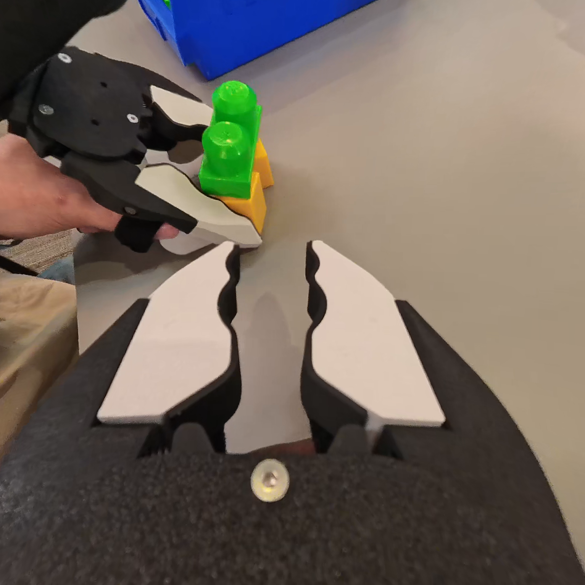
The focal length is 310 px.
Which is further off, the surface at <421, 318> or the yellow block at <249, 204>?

yellow block at <249, 204>

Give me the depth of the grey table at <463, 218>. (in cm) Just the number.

22.4

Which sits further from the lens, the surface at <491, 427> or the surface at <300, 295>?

surface at <300, 295>

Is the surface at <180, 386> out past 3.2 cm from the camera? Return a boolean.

True

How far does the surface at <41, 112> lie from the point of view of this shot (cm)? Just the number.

13.3

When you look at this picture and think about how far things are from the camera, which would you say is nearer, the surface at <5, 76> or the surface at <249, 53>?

surface at <5, 76>

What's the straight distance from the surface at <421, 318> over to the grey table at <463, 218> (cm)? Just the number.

17.0

